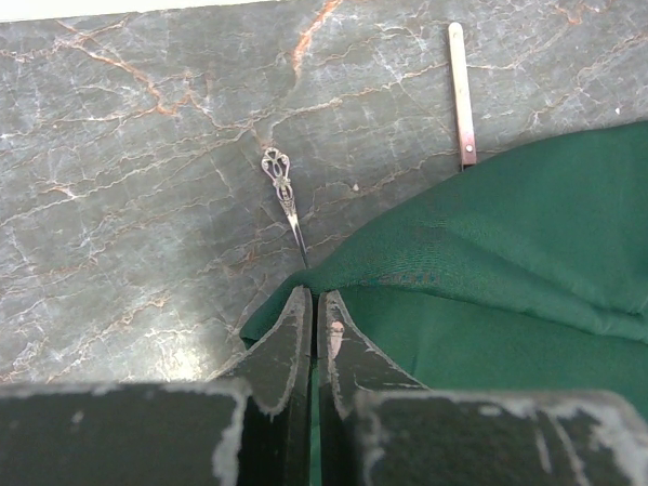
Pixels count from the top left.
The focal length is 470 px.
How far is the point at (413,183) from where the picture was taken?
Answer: It's about 36.5cm away.
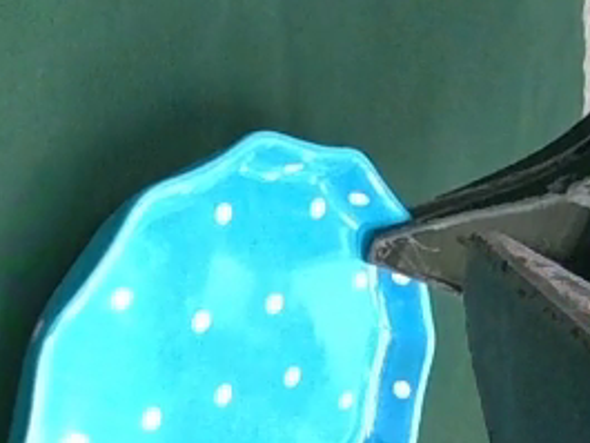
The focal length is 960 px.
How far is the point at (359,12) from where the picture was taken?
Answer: It's about 41.5cm away.
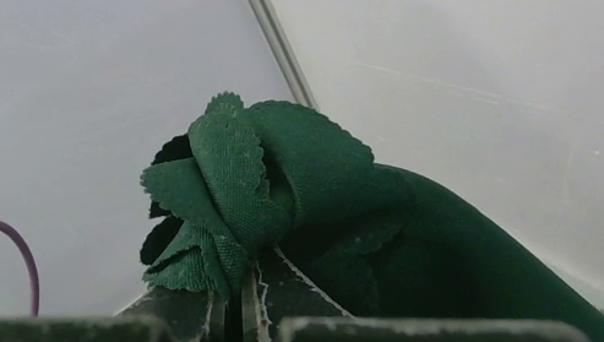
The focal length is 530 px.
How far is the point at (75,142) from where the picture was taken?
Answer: It's about 89.8cm away.
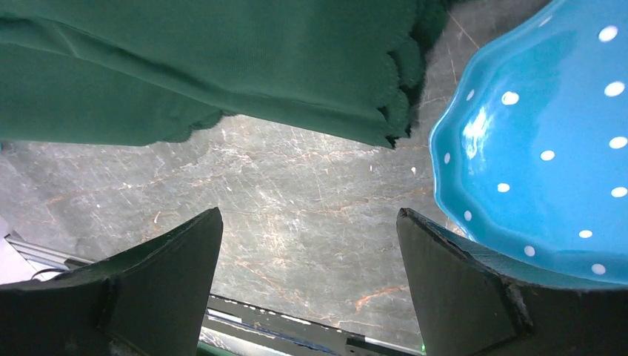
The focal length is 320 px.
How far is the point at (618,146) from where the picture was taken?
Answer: It's about 18.0cm away.
